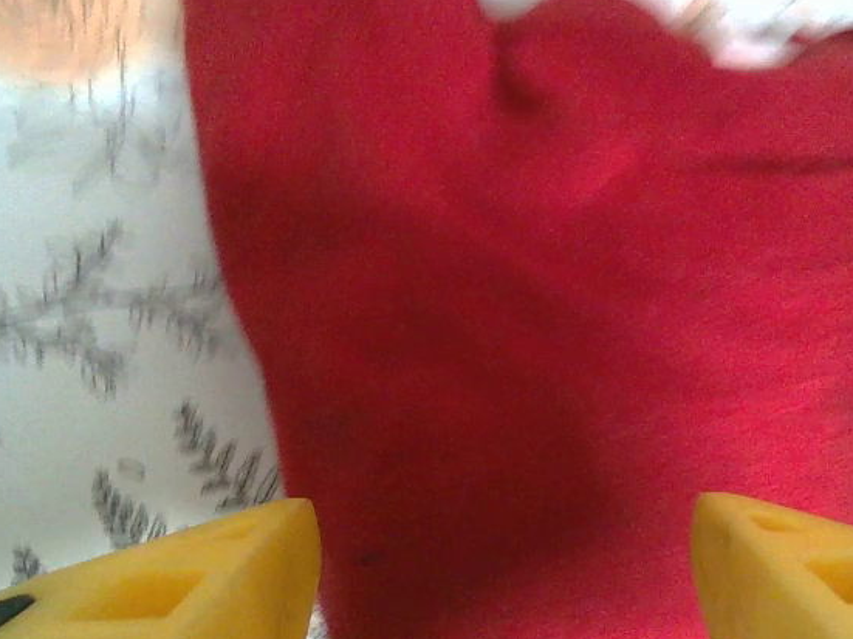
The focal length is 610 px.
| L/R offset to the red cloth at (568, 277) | 0.016 meters to the right. |
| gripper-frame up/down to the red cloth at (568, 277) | 0.015 meters up. |
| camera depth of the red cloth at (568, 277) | 0.143 meters. |
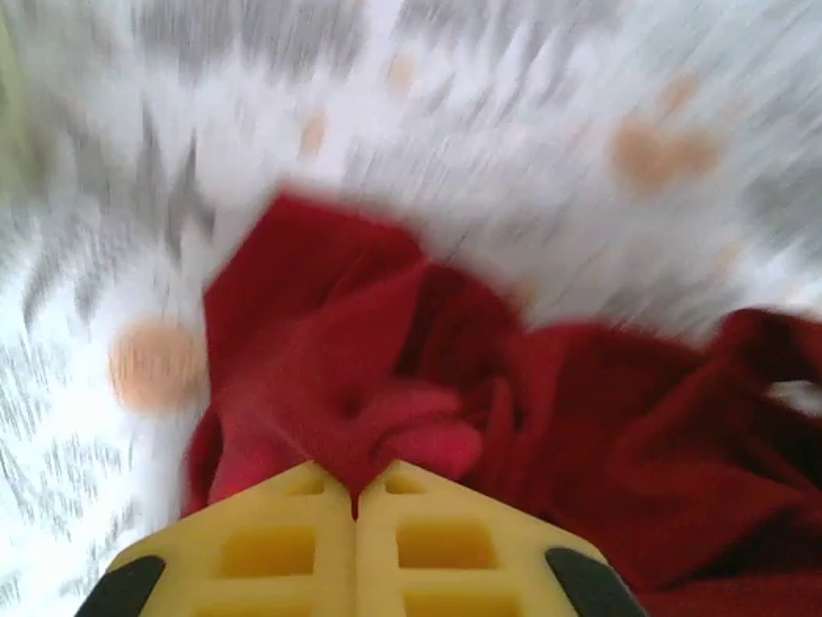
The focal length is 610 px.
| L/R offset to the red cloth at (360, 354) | 0.005 meters to the right. |
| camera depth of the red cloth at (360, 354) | 0.244 meters. |
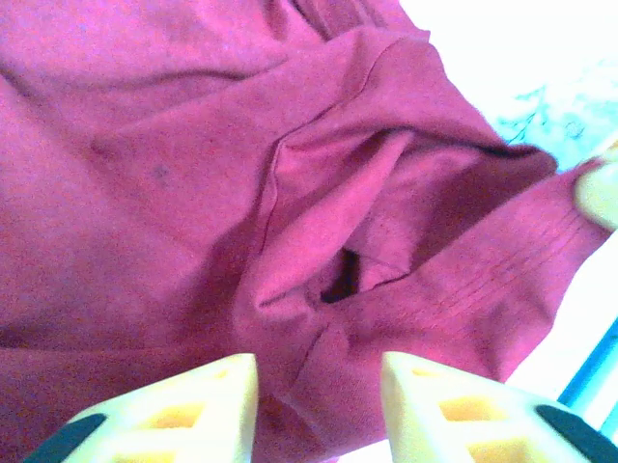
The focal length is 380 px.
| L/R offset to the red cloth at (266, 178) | 0.023 meters to the left. |
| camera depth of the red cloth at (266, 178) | 0.174 meters. |
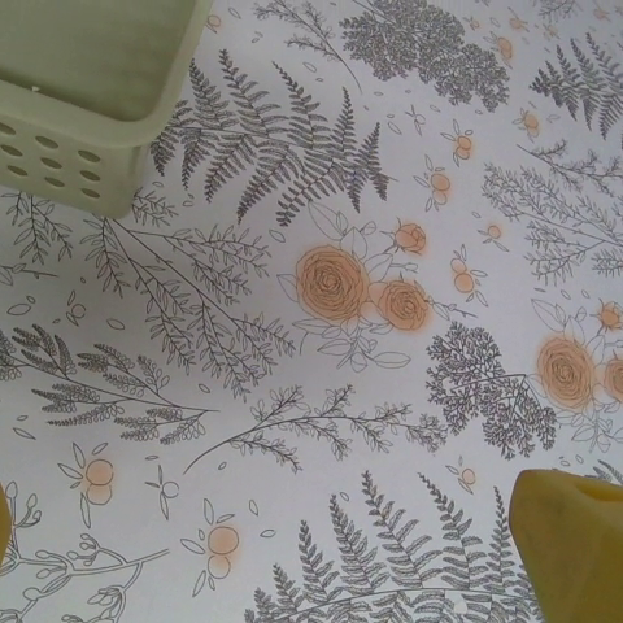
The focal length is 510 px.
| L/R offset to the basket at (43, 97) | 0.062 meters to the left. |
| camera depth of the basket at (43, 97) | 0.147 meters. |
